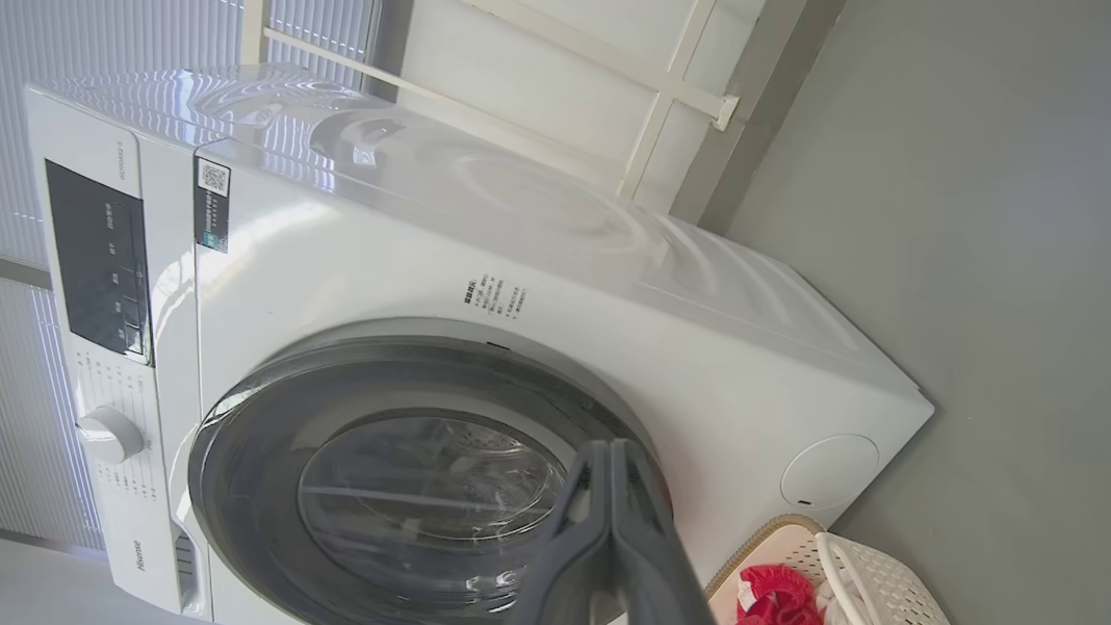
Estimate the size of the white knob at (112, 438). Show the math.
Actual size ~ 4.9 cm
Edge pixels: (95, 410), (124, 459)
Size in the image = sqrt((124 - 95)**2 + (459 - 410)**2) = 57 px
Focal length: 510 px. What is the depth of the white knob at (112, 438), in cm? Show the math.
Depth = focal length * actual size / size in the image = 510 * 4.9 / 57 = 43.8 cm
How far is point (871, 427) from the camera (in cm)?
48.4
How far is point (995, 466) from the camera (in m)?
0.43
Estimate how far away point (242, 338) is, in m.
0.40
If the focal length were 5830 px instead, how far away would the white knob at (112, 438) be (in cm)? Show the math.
Depth = focal length * actual size / size in the image = 5830 * 4.9 / 57 = 501.2 cm
